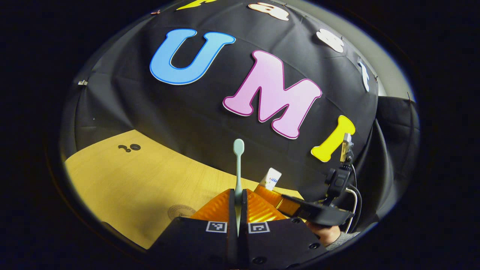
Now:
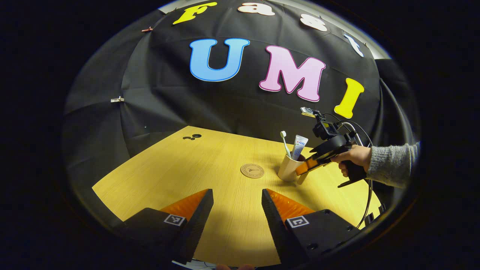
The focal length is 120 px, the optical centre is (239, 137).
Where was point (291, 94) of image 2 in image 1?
[263, 123]
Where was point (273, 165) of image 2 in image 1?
hidden
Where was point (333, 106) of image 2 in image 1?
[311, 146]
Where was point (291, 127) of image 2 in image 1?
[251, 164]
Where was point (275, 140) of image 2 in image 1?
[229, 172]
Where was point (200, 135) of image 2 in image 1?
[139, 148]
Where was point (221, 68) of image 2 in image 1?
[183, 67]
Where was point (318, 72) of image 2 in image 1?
[309, 101]
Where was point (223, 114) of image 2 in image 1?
[169, 128]
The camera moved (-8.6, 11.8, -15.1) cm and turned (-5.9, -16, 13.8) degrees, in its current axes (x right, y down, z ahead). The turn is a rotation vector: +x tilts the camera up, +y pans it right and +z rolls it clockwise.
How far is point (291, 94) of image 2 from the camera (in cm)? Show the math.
In image 1: (263, 123)
Lens distortion: too large to triangulate
Depth ≈ 57.3 cm
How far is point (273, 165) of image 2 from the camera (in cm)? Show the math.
In image 1: hidden, so can't triangulate
Depth ≈ 48.1 cm
